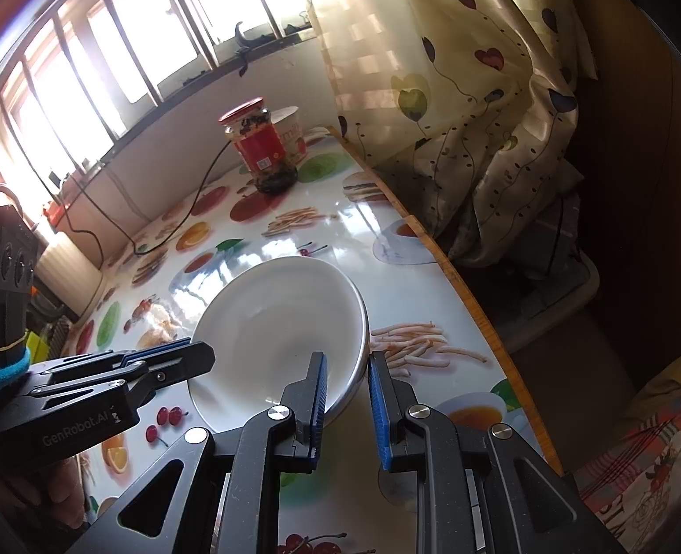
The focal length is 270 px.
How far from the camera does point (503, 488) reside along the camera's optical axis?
4.0 cm

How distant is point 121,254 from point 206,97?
0.418 meters

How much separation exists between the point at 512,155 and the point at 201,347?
417 millimetres

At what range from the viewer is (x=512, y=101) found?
0.953ft

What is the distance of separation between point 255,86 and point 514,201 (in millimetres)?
510

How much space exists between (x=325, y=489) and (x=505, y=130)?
18.97 inches

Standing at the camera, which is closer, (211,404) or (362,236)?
(211,404)

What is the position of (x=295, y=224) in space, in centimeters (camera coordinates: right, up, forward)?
(-5.0, 5.9, 29.8)

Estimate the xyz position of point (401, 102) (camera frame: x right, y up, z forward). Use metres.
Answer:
(0.088, 0.257, 0.329)

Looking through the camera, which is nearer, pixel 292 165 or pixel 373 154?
pixel 292 165

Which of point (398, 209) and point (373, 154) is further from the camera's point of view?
point (373, 154)

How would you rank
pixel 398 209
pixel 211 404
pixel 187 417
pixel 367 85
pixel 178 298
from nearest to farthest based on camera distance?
1. pixel 211 404
2. pixel 187 417
3. pixel 398 209
4. pixel 178 298
5. pixel 367 85

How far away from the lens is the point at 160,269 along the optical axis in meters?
0.356

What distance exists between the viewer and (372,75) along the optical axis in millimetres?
325

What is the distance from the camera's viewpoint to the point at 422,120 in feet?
1.094

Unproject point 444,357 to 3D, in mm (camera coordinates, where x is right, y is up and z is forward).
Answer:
(65, -49, 155)

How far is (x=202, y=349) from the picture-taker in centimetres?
13.8

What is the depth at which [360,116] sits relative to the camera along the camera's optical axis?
15.85 inches

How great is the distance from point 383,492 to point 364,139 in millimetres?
476

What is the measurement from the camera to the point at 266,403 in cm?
14.6

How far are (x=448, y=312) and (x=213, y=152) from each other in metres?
0.557

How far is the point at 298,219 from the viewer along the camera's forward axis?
0.992 ft

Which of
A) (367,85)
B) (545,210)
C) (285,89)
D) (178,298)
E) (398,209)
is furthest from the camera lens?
(285,89)
